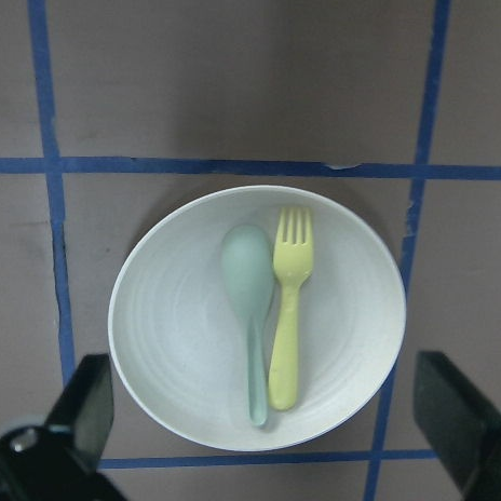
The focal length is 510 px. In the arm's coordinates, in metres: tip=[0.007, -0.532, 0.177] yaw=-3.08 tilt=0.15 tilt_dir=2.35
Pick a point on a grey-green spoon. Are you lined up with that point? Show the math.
Grey-green spoon: pixel (246, 249)
Spot straight below the gripper: (222, 212)
Error right in the picture ≈ 0.015 m
Error up in the picture ≈ -0.025 m
Picture right, in the arm's axes = (cos(yaw), sin(yaw)) = (cos(-3.08), sin(-3.08)) = (-0.998, -0.062)
Picture up, in the arm's axes = (-sin(yaw), cos(yaw)) = (0.062, -0.998)
Move = error right × picture right + error up × picture up = 0.015 × (-0.998, -0.062) + (-0.025) × (0.062, -0.998) = (-0.017, 0.024) m
Target = tip + move = (0.007, -0.532) + (-0.017, 0.024) = (-0.010, -0.508) m
Length of the move = √((-0.017)² + 0.024²) = 0.029 m
Lined up (within 0.02 m)? 0.029 ≥ 0.02, so no
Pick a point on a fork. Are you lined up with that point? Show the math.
Fork: pixel (293, 258)
Spot straight below the gripper: (222, 212)
Error right in the picture ≈ 0.045 m
Error up in the picture ≈ -0.029 m
Picture right, in the arm's axes = (cos(yaw), sin(yaw)) = (cos(-3.08), sin(-3.08)) = (-0.998, -0.062)
Picture up, in the arm's axes = (-sin(yaw), cos(yaw)) = (0.062, -0.998)
Move = error right × picture right + error up × picture up = 0.045 × (-0.998, -0.062) + (-0.029) × (0.062, -0.998) = (-0.047, 0.026) m
Target = tip + move = (0.007, -0.532) + (-0.047, 0.026) = (-0.040, -0.506) m
Length of the move = √((-0.047)² + 0.026²) = 0.054 m
Lined up (within 0.02 m)? 0.054 ≥ 0.02, so no
